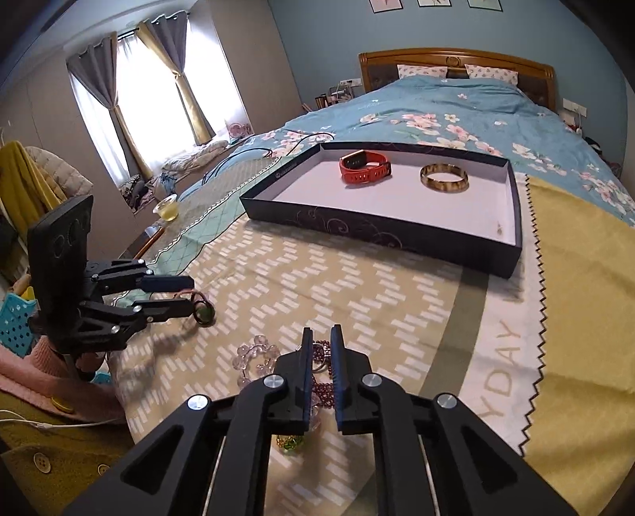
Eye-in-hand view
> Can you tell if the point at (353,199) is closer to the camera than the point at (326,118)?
yes
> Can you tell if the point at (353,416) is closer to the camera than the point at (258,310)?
yes
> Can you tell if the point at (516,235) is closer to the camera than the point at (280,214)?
yes
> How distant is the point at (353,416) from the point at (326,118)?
1.352 m
